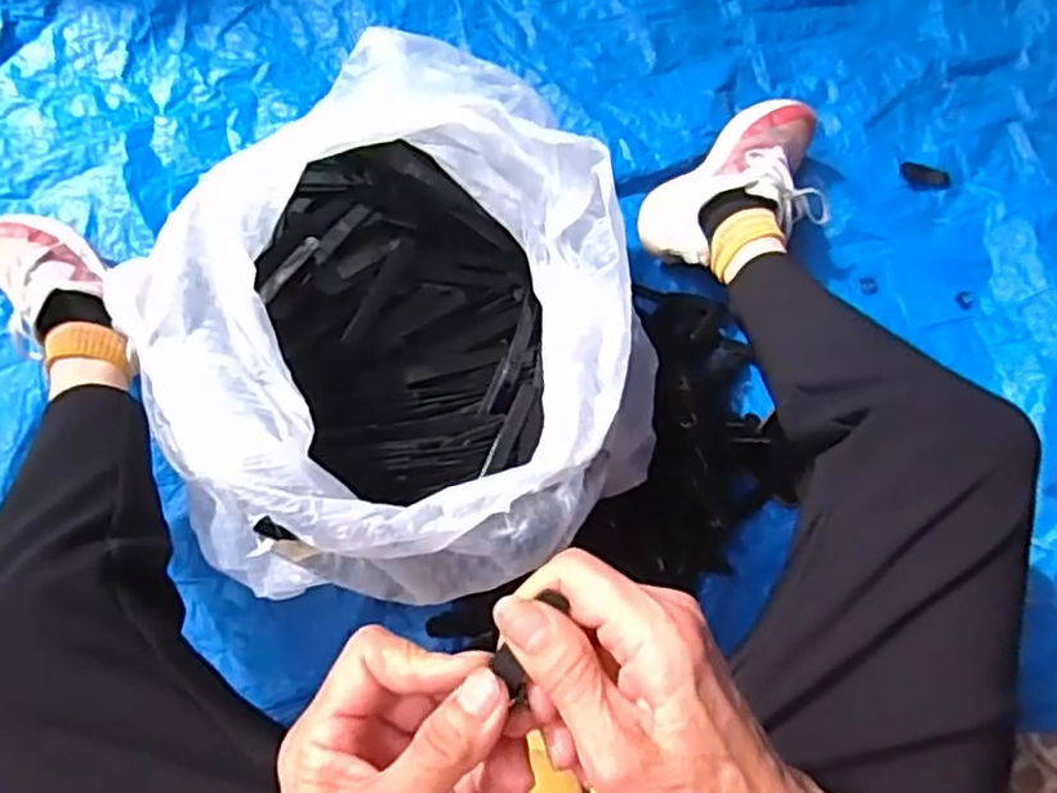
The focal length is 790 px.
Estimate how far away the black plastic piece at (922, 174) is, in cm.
93.6
